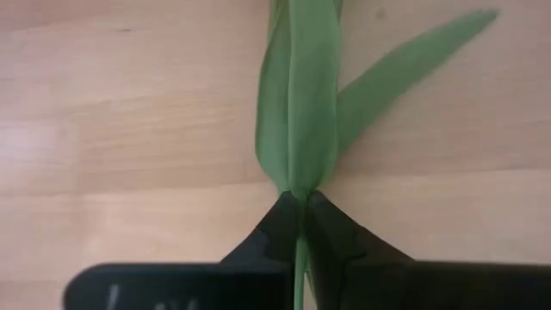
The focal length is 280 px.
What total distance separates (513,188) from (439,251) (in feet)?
0.124

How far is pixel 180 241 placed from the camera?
0.450ft

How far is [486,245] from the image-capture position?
0.111 metres

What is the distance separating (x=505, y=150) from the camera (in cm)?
11.0

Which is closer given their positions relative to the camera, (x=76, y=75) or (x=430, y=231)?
(x=430, y=231)

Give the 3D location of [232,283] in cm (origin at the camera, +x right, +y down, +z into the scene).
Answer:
(-0.5, 1.6, 3.4)

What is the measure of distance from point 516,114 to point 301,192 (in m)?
0.091

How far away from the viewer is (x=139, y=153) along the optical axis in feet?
0.466

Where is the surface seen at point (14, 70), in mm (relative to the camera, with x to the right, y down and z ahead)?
(-148, -48, 158)

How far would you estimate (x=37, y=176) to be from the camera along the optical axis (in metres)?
0.154

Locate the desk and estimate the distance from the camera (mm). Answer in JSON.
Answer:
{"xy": [129, 102], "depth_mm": 143}

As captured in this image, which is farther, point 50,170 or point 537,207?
point 50,170

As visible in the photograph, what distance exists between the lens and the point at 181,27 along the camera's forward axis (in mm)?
138

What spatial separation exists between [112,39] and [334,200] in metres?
0.139

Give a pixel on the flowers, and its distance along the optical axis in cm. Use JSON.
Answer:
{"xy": [296, 95], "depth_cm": 11.9}

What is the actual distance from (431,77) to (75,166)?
0.180 meters

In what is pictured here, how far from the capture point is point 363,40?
4.77 inches

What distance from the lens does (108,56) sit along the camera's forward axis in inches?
5.75

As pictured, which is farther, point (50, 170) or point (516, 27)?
point (50, 170)
